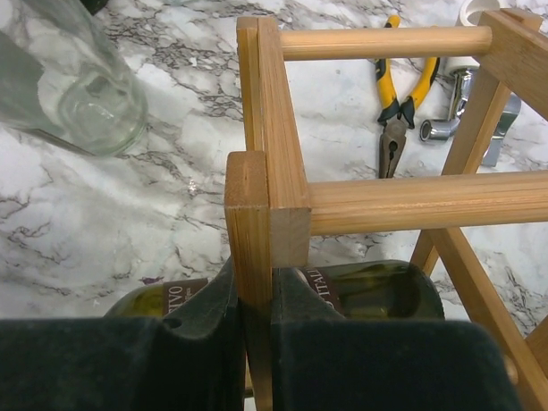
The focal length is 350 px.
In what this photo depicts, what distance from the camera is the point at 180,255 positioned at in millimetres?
303

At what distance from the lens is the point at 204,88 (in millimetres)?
311

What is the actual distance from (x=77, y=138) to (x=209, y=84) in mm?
127

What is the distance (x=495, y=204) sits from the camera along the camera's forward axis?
8.6 cm

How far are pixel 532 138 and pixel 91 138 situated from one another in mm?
387

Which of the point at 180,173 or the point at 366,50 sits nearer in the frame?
the point at 366,50

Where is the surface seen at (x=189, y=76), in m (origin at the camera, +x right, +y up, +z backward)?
(-0.075, 0.114, -0.310)

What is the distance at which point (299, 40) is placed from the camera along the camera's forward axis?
0.486ft

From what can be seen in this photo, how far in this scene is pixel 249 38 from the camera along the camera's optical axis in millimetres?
152

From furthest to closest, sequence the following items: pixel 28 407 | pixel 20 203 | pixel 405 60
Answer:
1. pixel 405 60
2. pixel 20 203
3. pixel 28 407

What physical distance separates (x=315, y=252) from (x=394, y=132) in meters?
0.128

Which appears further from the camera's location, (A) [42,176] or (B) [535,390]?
(A) [42,176]

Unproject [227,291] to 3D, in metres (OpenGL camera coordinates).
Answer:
(-0.013, -0.024, -0.096)

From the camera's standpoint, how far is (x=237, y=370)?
84 mm

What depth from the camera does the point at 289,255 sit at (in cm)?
8.1

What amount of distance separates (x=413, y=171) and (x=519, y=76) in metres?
0.187

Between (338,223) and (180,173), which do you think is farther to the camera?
(180,173)

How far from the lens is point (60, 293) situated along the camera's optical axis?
294mm

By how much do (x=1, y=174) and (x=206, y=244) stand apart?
0.596 feet

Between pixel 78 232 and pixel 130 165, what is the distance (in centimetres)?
7.2

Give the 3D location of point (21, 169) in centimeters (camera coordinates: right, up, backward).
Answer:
(-21.4, 3.1, -29.6)

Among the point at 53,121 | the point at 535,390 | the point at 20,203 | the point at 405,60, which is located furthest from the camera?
the point at 405,60

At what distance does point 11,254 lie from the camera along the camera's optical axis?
0.959 ft
